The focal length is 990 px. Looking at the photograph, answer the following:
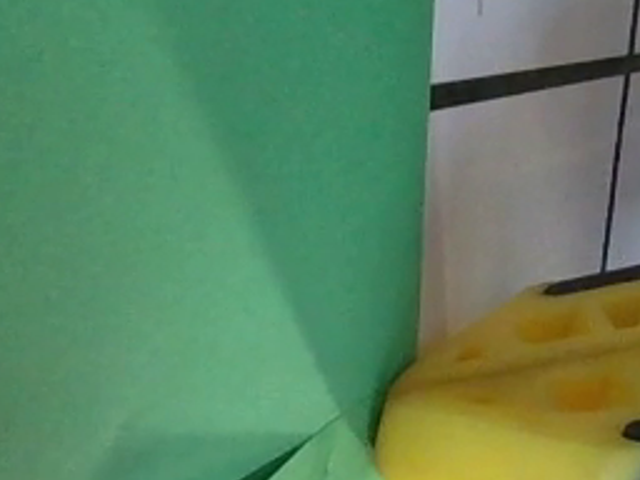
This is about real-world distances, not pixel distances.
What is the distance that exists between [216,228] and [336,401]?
40mm

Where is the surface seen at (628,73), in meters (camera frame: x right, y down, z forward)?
(0.065, -0.035, 0.230)

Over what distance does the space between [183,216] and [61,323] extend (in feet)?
0.067

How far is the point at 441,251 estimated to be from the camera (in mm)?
167

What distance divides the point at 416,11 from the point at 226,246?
0.050m

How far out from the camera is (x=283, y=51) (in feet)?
0.398

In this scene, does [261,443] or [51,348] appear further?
[261,443]

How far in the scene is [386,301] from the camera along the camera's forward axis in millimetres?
151

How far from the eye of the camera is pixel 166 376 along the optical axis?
111mm

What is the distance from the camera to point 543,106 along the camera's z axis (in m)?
0.193

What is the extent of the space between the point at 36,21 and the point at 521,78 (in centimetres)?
11.1

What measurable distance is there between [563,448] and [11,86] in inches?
3.39

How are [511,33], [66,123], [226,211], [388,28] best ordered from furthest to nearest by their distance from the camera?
1. [511,33]
2. [388,28]
3. [226,211]
4. [66,123]

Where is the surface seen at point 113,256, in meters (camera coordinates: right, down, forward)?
(-0.021, 0.002, 0.101)

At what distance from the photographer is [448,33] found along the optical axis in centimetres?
15.7

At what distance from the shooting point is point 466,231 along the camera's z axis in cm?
17.4

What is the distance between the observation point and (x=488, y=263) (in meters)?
0.184

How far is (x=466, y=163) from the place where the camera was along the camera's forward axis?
16.9 centimetres

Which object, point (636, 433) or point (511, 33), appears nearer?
point (636, 433)

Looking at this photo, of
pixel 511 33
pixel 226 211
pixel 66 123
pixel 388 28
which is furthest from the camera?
pixel 511 33

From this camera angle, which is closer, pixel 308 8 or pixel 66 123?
pixel 66 123

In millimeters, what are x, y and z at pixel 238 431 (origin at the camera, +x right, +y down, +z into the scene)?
(-10, 24, 124)
